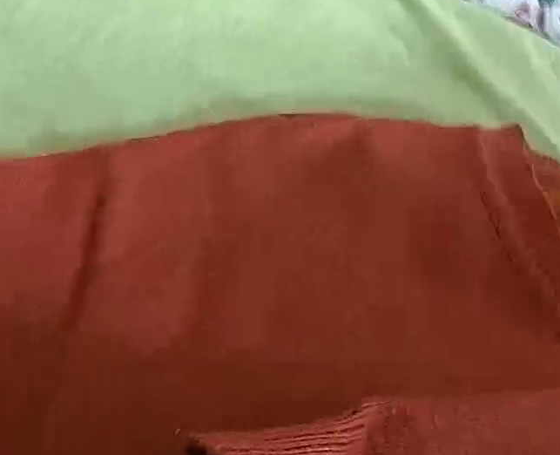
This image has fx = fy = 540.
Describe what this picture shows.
A close view of a rust-red knitted garment with a ribbed part near the bottom edge, lying against light green fabric, with a bit of patterned material in the top right corner.

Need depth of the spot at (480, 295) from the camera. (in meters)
0.189 m

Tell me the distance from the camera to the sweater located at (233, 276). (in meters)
0.176 m

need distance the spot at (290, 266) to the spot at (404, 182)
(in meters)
0.058 m

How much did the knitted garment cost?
The photo doesn't show what the garment cost, so I can't tell.

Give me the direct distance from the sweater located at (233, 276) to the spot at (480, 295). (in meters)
0.090 m

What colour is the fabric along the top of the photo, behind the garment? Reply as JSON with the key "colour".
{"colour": "light green"}

